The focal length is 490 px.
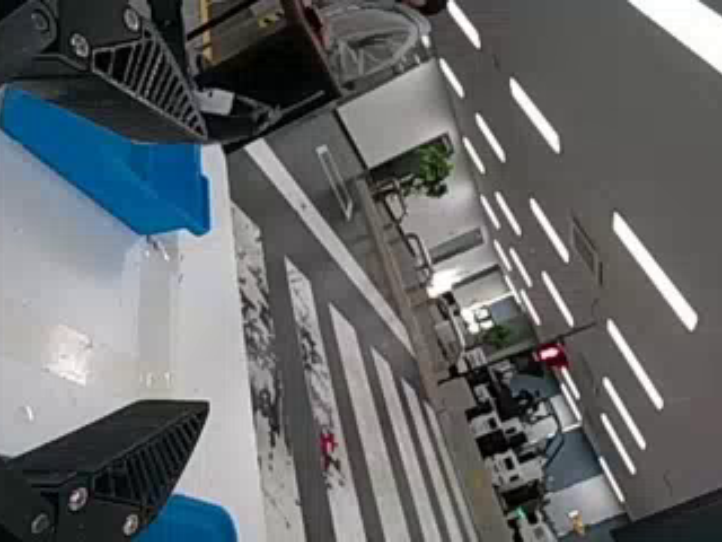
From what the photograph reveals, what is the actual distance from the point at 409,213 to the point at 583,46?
5.344m

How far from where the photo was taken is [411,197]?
901.1 centimetres

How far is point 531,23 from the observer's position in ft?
15.226

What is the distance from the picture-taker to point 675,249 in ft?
12.359

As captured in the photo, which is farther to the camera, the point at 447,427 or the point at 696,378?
the point at 447,427

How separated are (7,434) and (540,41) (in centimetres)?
524.1

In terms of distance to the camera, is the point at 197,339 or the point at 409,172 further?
the point at 409,172

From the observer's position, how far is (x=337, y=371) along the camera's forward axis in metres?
3.562

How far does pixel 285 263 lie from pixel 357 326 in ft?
4.611

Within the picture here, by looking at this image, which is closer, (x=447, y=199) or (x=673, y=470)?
(x=673, y=470)

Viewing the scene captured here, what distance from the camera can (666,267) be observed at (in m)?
4.064

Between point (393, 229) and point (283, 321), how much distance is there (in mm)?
6246

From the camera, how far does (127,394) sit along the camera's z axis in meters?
0.466

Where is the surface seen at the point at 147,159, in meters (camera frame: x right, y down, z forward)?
(-0.292, -0.154, 0.682)

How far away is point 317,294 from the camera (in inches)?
153.99

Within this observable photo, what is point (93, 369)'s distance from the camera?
17.47 inches

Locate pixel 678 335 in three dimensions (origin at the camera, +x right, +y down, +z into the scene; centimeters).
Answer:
(297.0, 60.3, 443.4)

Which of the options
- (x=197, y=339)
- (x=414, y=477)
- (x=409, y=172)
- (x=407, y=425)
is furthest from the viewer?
(x=409, y=172)

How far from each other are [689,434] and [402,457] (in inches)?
138.99

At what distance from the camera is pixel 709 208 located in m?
3.070

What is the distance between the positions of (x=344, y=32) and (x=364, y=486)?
103.46 inches

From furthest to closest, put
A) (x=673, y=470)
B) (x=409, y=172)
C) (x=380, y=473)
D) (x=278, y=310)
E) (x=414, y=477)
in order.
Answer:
(x=409, y=172) > (x=673, y=470) > (x=414, y=477) > (x=380, y=473) > (x=278, y=310)

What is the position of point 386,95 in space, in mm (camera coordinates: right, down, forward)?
(479, -3170, 8833)
